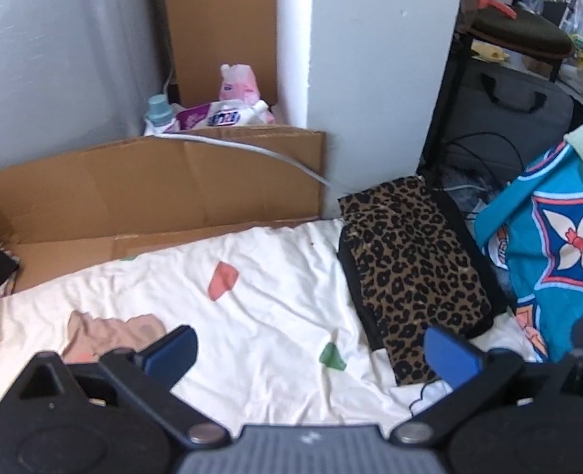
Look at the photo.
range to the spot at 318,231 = 69 cm.
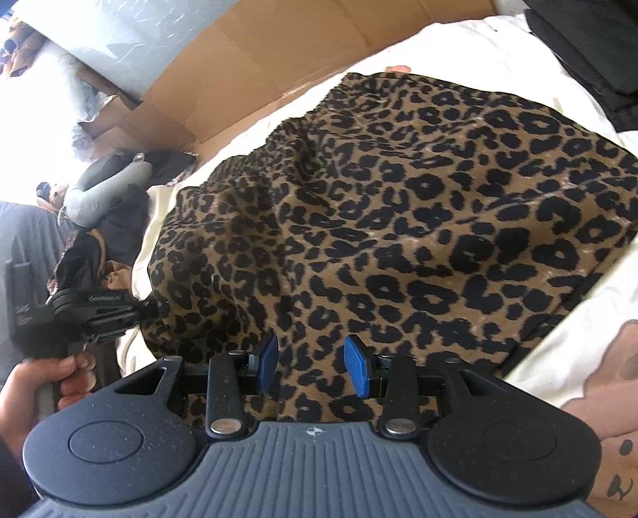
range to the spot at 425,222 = 23 cm.
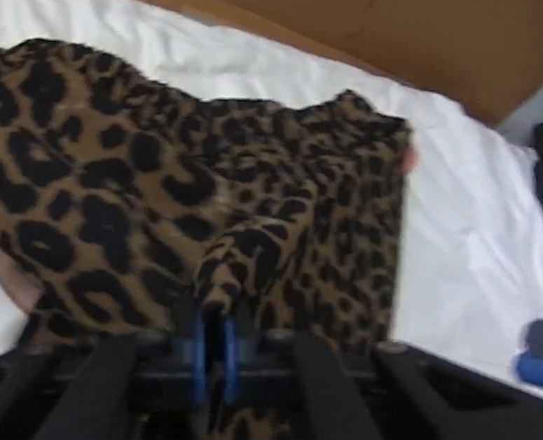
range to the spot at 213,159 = 32 cm.
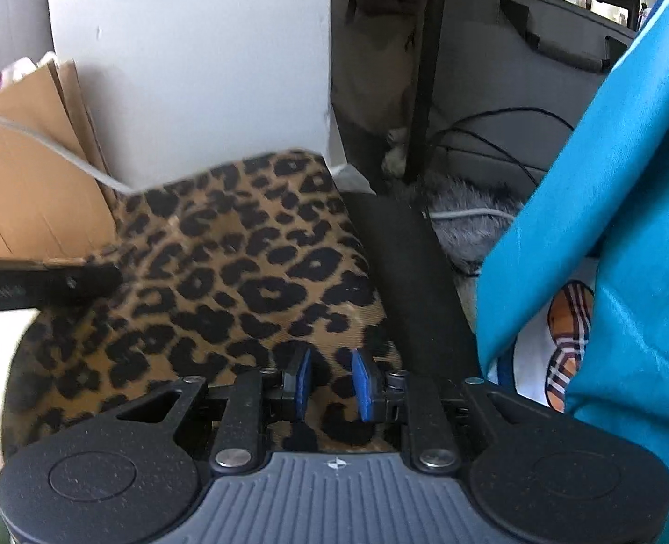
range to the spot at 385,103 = 47 cm.
